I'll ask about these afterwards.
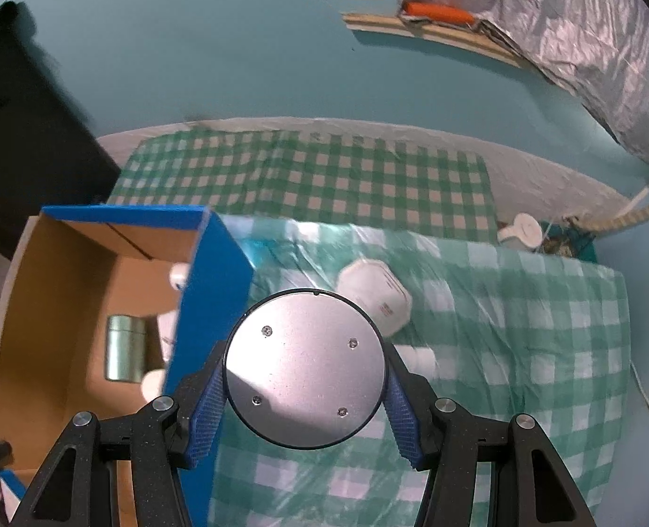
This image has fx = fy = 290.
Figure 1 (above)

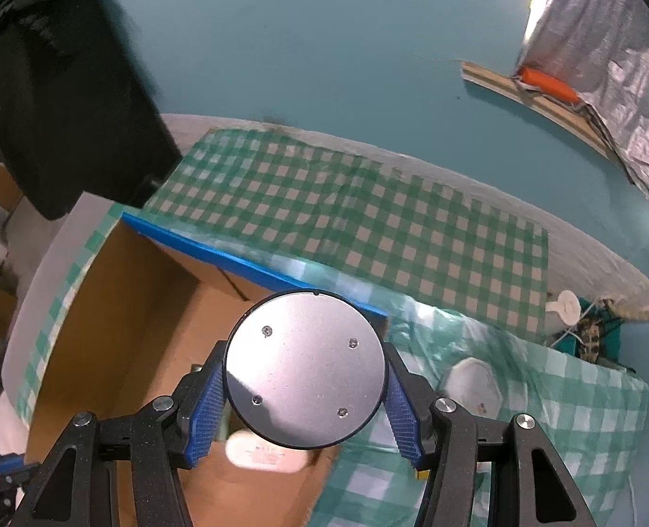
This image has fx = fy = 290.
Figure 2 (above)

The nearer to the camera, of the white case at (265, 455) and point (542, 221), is the white case at (265, 455).
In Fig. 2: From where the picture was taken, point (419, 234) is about 69.8 cm away.
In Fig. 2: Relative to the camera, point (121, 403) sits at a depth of 23.2 cm.
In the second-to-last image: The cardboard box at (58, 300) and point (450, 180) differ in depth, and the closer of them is the cardboard box at (58, 300).
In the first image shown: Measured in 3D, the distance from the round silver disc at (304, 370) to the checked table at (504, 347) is 22.7 cm.
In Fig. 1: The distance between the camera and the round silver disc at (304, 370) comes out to 9.9 cm.
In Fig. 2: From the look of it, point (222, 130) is 87.5 cm from the camera.
